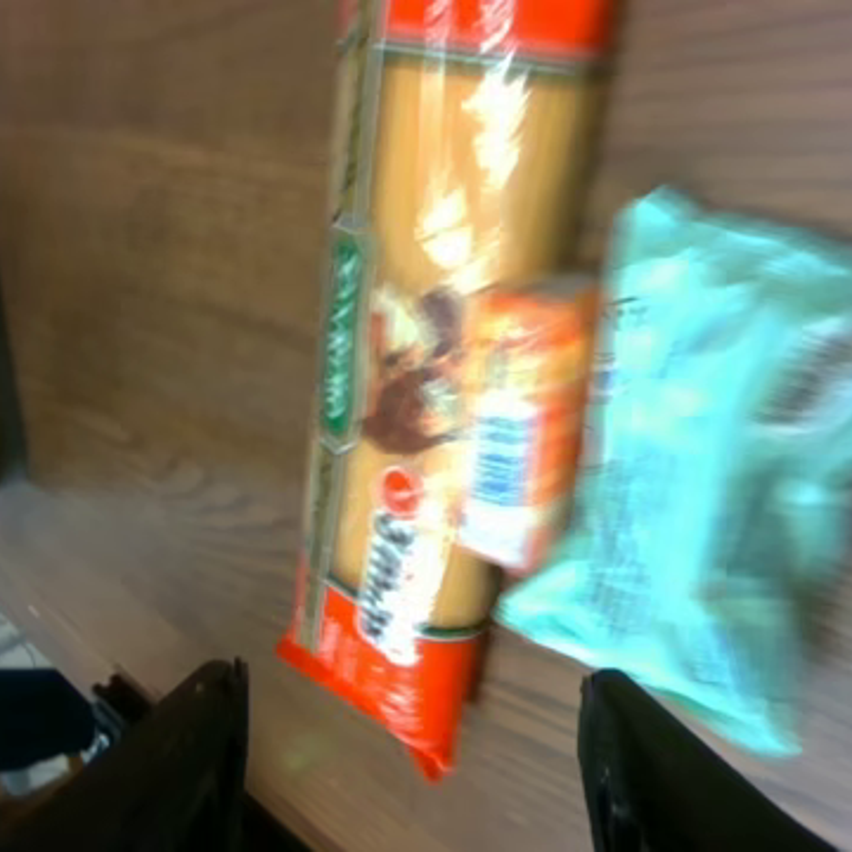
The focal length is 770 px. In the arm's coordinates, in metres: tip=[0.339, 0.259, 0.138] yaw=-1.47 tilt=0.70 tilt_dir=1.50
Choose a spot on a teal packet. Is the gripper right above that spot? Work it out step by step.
Teal packet: at (784, 353)
Spot straight below the gripper: (732, 455)
Error right in the image ≈ 0.006 m
Error up in the image ≈ 0.024 m
Image right, in the arm's axes = (cos(yaw), sin(yaw)) = (cos(-1.47), sin(-1.47)) = (0.101, -0.995)
Image up, in the arm's axes = (-sin(yaw), cos(yaw)) = (0.995, 0.101)
Move = error right * image right + error up * image up = 0.006 * (0.101, -0.995) + 0.024 * (0.995, 0.101) = (0.024, -0.004) m
New position = tip + move = (0.339, 0.259) + (0.024, -0.004) = (0.363, 0.255) m
Distance to move = sqrt(0.024^2 + (-0.004)^2) = 0.024 m
Lined up (within 0.02 m)? 0.024 >= 0.02, so no
